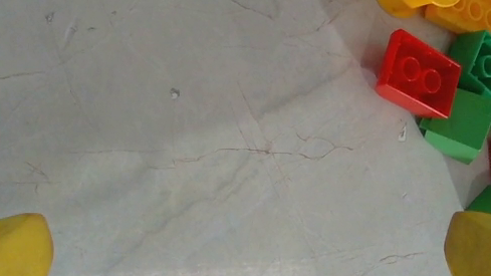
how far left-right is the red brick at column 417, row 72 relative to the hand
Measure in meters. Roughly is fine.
It's 0.09 m right.
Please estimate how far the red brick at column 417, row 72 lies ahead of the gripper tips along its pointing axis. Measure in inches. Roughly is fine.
It's 5 in.
